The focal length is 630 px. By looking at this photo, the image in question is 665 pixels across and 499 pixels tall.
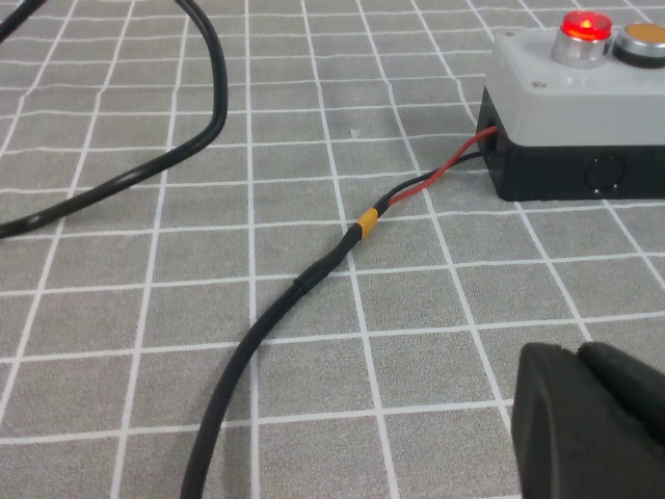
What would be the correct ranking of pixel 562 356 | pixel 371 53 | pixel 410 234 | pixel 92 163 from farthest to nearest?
1. pixel 371 53
2. pixel 92 163
3. pixel 410 234
4. pixel 562 356

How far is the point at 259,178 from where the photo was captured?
366 millimetres

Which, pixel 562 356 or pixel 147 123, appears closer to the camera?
pixel 562 356

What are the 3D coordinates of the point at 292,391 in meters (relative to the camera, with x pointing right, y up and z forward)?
(-0.014, -0.054, 0.256)

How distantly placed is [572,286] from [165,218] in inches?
8.22

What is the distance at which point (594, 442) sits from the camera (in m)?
0.08

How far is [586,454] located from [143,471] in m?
0.19

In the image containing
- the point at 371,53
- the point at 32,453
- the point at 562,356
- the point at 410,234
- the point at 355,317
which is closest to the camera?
the point at 562,356

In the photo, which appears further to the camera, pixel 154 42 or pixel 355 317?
pixel 154 42

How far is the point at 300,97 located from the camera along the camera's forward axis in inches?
17.13

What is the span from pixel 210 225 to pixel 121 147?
99mm

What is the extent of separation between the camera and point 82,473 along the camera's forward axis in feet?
0.76

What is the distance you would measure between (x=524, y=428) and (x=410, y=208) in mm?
240

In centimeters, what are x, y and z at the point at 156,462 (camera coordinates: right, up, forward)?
(-6.3, -7.6, 23.4)

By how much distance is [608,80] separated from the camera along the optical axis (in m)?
0.31

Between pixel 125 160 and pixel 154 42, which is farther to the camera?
pixel 154 42

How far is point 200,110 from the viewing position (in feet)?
1.39

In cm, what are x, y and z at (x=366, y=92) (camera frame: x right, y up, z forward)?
(2.8, 11.6, 44.1)

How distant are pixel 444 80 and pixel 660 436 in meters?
0.40

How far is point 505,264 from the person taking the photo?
0.31 metres

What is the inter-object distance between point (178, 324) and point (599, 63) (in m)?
0.24

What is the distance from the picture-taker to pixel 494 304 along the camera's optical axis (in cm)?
29.1

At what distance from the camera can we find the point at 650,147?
32.7 cm
